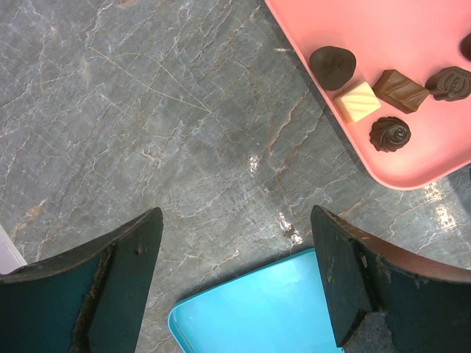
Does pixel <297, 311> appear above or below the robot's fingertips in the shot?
Below.
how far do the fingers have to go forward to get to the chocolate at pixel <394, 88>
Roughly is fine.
Approximately 4 in.
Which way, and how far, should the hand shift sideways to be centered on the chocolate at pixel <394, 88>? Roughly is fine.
5 in to the right.
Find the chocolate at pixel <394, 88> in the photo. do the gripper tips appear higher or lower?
Lower.
